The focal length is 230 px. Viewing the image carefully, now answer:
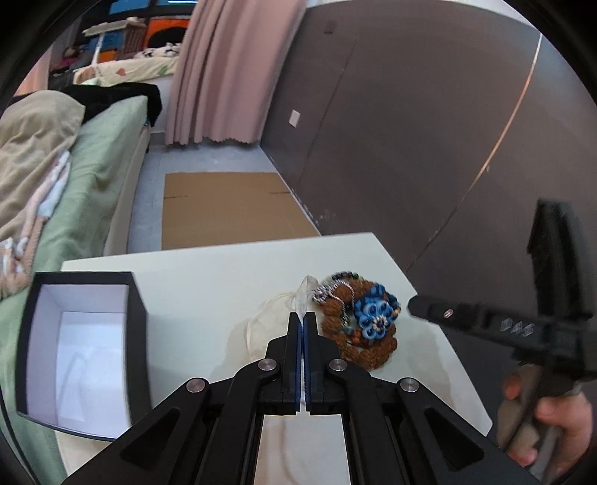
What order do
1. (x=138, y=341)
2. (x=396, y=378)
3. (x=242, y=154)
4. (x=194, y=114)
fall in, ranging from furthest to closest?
(x=242, y=154), (x=194, y=114), (x=396, y=378), (x=138, y=341)

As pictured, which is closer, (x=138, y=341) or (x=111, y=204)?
(x=138, y=341)

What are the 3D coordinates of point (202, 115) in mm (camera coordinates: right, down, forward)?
(-619, -911, 1149)

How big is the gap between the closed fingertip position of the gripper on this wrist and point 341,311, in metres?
0.09

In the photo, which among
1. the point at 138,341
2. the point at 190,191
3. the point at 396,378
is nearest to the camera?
the point at 138,341

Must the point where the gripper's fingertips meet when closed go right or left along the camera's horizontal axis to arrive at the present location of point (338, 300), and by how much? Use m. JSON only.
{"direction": "right", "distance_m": 0.037}

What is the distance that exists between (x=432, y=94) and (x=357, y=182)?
44.7 centimetres

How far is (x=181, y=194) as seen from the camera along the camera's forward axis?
0.97 metres

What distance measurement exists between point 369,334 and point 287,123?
1358 mm

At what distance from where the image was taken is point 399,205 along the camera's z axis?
0.68m

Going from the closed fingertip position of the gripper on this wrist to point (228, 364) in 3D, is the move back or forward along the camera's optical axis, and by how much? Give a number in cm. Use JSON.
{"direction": "forward", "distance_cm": 3.9}

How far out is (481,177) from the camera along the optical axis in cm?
42.7

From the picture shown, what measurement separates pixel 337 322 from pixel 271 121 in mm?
1583

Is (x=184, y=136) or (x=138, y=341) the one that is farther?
(x=184, y=136)

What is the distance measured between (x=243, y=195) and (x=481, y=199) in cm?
101.3

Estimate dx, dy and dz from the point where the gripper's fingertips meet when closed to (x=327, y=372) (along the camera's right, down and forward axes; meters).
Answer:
(0.010, 0.006, -0.054)

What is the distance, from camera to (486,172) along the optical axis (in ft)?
1.35

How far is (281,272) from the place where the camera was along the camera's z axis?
0.25m

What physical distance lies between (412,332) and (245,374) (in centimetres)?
24.0

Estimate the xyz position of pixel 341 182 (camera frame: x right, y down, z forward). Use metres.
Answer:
(0.170, -0.318, 0.910)

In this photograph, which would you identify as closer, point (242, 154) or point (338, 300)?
point (338, 300)

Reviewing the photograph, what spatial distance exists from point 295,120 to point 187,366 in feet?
4.32

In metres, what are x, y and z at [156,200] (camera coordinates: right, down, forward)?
(-0.665, -0.275, 0.892)

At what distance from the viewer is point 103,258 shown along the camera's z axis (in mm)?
181

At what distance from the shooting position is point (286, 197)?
1204 mm

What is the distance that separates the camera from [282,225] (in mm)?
1028

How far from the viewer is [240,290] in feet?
0.73
